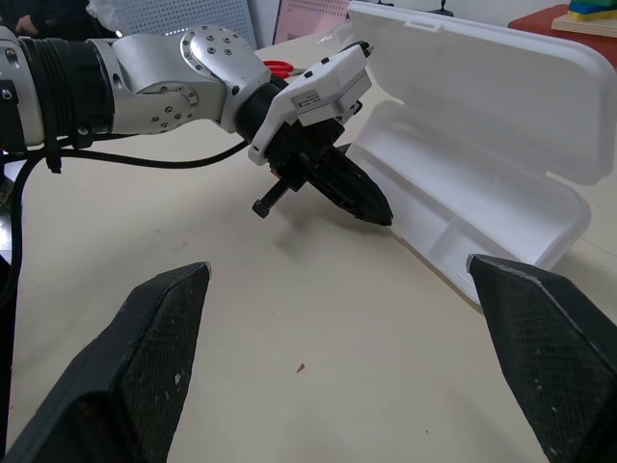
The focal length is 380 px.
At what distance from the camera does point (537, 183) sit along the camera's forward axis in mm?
235

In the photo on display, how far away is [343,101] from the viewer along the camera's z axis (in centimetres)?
24.0

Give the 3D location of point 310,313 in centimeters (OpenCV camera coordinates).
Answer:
(0.5, 5.7, 26.1)

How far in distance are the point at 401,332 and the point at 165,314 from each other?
0.643 feet

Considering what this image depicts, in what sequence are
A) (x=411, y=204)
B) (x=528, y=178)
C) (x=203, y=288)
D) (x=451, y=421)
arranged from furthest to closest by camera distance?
(x=411, y=204), (x=528, y=178), (x=451, y=421), (x=203, y=288)

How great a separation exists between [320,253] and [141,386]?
24.4cm

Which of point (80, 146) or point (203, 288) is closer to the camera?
point (203, 288)

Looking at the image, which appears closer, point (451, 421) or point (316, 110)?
point (451, 421)

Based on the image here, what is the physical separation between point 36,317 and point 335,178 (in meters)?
0.26

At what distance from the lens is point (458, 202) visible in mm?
270

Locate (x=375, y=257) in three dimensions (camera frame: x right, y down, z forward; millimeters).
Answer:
(55, 20, 292)

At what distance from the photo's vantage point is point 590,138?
0.18 meters

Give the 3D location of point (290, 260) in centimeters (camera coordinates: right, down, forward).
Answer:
(-1.0, 2.3, 30.1)

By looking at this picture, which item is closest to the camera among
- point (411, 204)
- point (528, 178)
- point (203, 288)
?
point (203, 288)

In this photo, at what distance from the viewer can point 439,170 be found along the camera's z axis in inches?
11.40

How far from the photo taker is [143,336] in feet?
0.21

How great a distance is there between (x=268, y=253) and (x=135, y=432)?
250 millimetres

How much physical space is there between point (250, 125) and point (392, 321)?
0.17 metres

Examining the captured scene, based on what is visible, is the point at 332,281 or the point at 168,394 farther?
the point at 332,281

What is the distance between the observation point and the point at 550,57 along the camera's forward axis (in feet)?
0.52

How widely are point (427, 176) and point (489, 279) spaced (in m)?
0.21

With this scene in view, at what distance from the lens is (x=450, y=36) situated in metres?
0.20

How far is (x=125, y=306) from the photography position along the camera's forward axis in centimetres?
7.2
